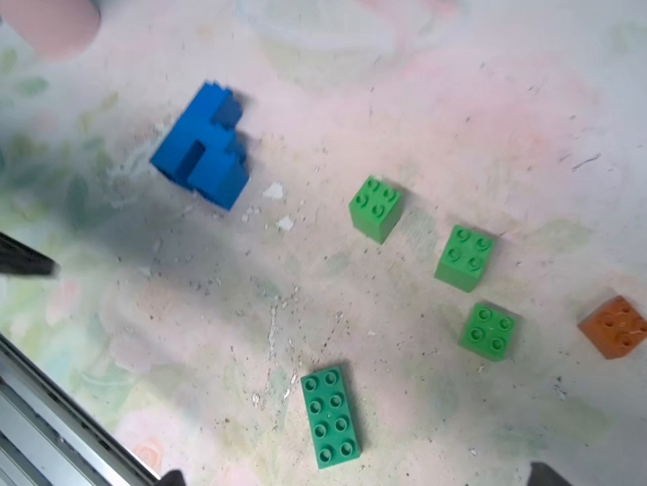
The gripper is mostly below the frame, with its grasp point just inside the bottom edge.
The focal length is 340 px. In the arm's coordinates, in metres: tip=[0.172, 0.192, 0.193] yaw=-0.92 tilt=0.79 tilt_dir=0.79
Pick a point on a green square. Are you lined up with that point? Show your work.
Green square: at (376, 204)
Where the gripper would land if lowered vertically: (382, 431)
Error right in the picture ≈ 0.001 m
Error up in the picture ≈ 0.161 m
Picture right, in the arm's axes = (cos(yaw), sin(yaw)) = (cos(-0.92), sin(-0.92)) = (0.606, -0.796)
Picture up, in the arm's axes = (-sin(yaw), cos(yaw)) = (0.796, 0.606)
Move = error right × picture right + error up × picture up = 0.001 × (0.606, -0.796) + 0.161 × (0.796, 0.606) = (0.129, 0.097) m
Goal = tip + move = (0.172, 0.192) + (0.129, 0.097) = (0.301, 0.289) m
Distance to move = √(0.129² + 0.097²) = 0.161 m
Lined up (within 0.02 m)? 0.161 ≥ 0.02, so no
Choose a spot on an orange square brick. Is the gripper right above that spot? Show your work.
Orange square brick: at (614, 328)
Where the gripper would land if lowered vertically: (382, 431)
Error right in the picture ≈ 0.171 m
Error up in the picture ≈ 0.069 m
Picture right, in the arm's axes = (cos(yaw), sin(yaw)) = (cos(-0.92), sin(-0.92)) = (0.606, -0.796)
Picture up, in the arm's axes = (-sin(yaw), cos(yaw)) = (0.796, 0.606)
Move = error right × picture right + error up × picture up = 0.171 × (0.606, -0.796) + 0.069 × (0.796, 0.606) = (0.159, -0.094) m
Goal = tip + move = (0.172, 0.192) + (0.159, -0.094) = (0.331, 0.098) m
Distance to move = √(0.159² + (-0.094)²) = 0.185 m
Lined up (within 0.02 m)? 0.185 ≥ 0.02, so no
